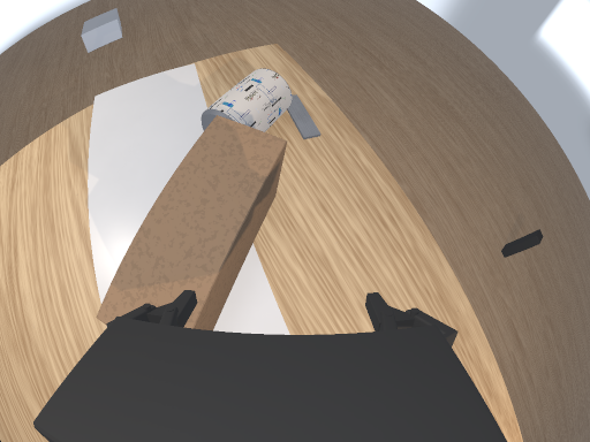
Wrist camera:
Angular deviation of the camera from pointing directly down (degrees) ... 23
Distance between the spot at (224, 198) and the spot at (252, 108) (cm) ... 14.5
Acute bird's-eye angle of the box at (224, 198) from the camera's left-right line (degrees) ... 69
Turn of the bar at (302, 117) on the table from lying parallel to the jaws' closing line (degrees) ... 66
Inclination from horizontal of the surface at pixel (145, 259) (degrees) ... 0
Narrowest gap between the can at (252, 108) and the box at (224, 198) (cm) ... 2.4
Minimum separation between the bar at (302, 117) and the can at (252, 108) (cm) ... 1.4
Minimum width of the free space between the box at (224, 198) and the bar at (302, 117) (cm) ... 10.1
